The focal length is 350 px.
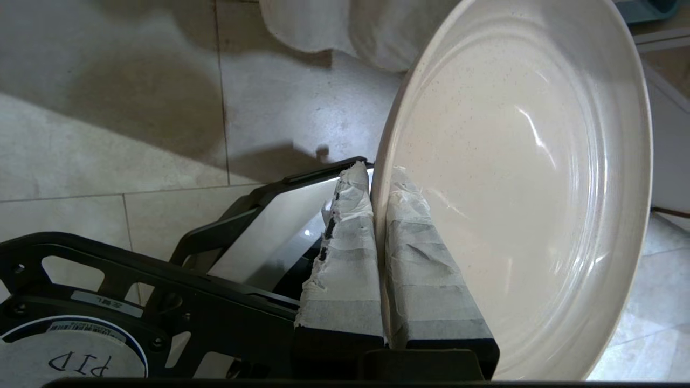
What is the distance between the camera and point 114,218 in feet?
2.044

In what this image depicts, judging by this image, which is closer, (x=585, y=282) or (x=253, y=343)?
(x=585, y=282)

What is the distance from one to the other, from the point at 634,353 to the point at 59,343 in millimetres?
1590

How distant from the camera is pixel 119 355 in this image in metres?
0.221

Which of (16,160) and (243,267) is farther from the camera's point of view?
(16,160)

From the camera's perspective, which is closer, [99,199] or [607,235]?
[607,235]

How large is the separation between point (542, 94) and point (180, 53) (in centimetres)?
60.5

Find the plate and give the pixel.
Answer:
(517, 178)

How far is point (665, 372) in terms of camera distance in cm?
128.6

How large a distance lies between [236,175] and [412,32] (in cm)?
41.0

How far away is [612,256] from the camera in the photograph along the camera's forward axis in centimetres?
20.4

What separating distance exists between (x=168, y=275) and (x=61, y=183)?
1.618 feet

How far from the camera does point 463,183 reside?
175 mm

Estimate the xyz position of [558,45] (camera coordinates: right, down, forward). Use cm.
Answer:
(10.7, -7.8, 17.6)

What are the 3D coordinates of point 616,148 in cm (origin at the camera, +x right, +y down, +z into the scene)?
(15.4, -2.9, 19.8)

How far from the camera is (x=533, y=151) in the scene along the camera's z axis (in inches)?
7.44

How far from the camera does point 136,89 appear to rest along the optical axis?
1.943ft

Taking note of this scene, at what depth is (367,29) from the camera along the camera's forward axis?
1.560 feet
